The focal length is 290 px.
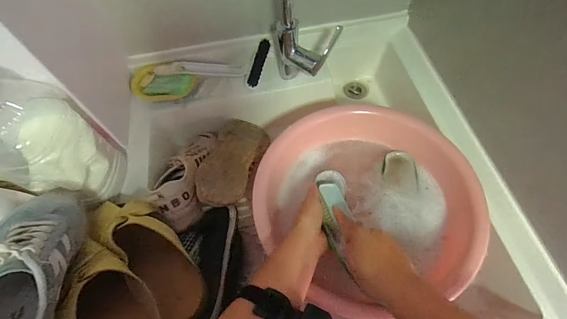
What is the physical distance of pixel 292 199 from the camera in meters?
0.558

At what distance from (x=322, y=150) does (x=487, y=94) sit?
1.039 ft

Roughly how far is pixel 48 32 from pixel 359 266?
23.96 inches

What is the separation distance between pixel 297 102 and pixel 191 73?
0.819 ft

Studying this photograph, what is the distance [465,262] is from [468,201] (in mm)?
100

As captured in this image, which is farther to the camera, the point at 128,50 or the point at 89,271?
the point at 128,50

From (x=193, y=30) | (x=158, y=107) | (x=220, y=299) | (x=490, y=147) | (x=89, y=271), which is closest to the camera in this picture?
(x=89, y=271)

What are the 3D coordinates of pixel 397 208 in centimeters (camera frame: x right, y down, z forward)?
(20.9, 9.0, 53.7)

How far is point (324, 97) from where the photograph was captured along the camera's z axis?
0.701 m

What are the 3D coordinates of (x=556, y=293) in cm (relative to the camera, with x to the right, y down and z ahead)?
(39.8, 19.6, 42.6)

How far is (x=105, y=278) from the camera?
49.6 centimetres

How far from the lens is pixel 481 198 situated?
477 millimetres

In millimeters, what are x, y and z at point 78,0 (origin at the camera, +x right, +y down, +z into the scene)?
(-371, -288, 529)

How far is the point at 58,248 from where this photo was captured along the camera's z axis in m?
0.332

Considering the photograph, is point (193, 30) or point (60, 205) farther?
point (193, 30)

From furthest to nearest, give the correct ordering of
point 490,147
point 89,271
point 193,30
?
point 193,30 → point 490,147 → point 89,271

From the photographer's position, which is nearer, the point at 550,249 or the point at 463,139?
the point at 550,249

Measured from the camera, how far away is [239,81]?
0.660m

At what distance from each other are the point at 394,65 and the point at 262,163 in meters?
0.410

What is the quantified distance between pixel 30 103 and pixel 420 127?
0.626 meters

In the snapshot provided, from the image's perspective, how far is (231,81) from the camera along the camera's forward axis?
0.662m

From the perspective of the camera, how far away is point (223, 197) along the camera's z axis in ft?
1.600

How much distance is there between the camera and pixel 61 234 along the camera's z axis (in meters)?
0.349
